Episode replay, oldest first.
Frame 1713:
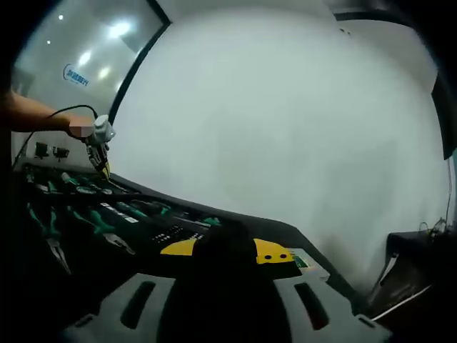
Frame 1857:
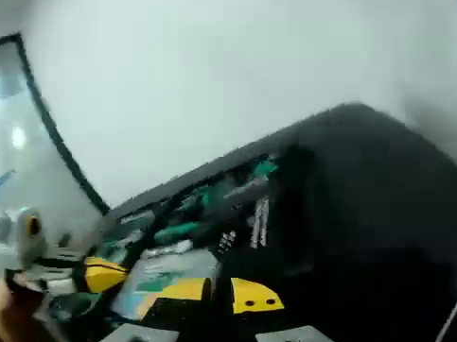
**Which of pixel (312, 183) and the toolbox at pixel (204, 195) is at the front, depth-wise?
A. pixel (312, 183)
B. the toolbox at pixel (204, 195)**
A

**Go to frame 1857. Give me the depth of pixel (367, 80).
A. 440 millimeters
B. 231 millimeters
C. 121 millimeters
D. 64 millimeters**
A

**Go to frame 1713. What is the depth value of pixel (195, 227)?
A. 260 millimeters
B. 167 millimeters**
A

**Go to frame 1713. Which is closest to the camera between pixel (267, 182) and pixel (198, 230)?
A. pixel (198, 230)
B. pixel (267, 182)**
A

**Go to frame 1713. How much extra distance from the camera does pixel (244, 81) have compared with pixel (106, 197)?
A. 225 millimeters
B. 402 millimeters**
B

